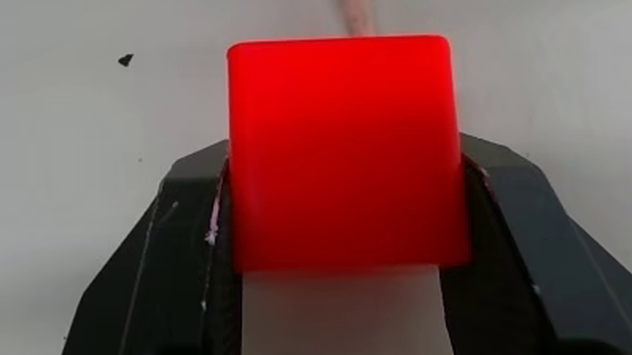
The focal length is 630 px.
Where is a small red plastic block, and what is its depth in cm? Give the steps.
Location: (346, 148)
Endpoints: (341, 39), (353, 270)
Apparent size = √((353 − 341)² + (270 − 39)²) = 231 px
Real size ≈ 2.9 cm
Distance from the camera = focal length × real size / apparent size = 630 × 2.9 / 231 = 7.9 cm
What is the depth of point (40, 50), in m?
0.110
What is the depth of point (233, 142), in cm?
8.0
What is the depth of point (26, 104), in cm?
10.7
